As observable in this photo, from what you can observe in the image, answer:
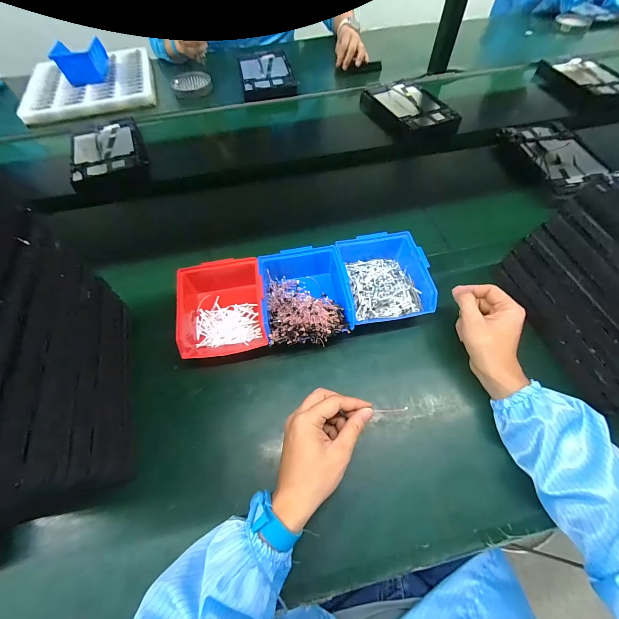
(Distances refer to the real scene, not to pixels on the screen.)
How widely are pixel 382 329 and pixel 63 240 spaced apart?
0.414 m

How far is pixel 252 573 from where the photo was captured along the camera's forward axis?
0.821 feet

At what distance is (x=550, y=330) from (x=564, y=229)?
5.55 inches

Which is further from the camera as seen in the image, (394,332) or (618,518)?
(394,332)

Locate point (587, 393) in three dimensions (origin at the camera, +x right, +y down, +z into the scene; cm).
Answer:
(36.7, 11.1, 38.2)

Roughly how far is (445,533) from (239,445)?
0.258 meters

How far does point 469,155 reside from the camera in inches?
28.75

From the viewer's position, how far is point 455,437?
14.28 inches

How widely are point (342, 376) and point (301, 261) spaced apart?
188 millimetres

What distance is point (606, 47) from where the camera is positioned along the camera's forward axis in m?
1.075

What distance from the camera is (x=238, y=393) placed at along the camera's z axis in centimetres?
39.3

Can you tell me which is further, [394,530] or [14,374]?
[394,530]

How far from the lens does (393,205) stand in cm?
90.3

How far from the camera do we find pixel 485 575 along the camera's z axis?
38.3cm

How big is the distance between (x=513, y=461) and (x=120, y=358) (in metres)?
0.503

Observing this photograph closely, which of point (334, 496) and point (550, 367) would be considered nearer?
point (334, 496)

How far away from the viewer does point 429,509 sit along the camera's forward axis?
0.330 metres

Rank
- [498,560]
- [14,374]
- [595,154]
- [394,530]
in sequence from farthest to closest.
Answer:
[595,154] > [498,560] > [394,530] > [14,374]

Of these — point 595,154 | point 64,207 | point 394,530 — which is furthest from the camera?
point 595,154

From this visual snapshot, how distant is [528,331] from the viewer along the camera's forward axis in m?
0.451

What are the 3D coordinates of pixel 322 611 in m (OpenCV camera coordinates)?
(0.018, 0.395, 0.379)

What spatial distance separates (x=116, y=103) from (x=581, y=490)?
3.861 ft

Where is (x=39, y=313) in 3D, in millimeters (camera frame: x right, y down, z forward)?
(-233, 3, 250)
